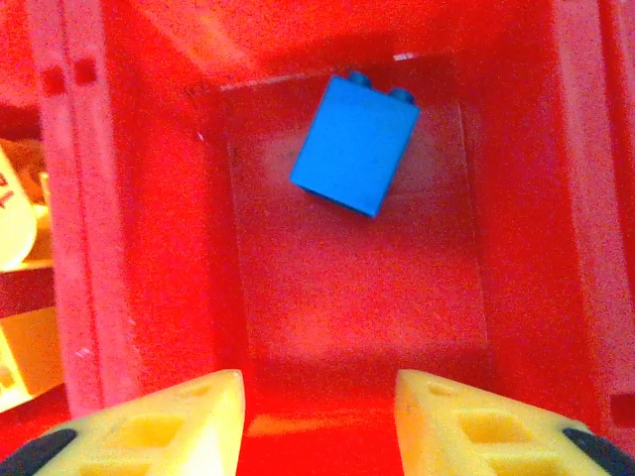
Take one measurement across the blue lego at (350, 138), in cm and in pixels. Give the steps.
True size ≈ 3.2 cm
Edges: (313, 123), (400, 159)
Size in the image = √((400 - 313)² + (159 - 123)²) = 94 px
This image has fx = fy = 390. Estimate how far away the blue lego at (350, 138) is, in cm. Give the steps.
Depth = focal length × true size / size in the image = 390 × 3.2 / 94 = 13.3 cm
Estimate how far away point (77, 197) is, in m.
0.10
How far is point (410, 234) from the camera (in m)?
0.16
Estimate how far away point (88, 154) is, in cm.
10.4
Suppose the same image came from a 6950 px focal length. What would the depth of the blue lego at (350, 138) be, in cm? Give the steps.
Depth = focal length × true size / size in the image = 6950 × 3.2 / 94 = 236.6 cm
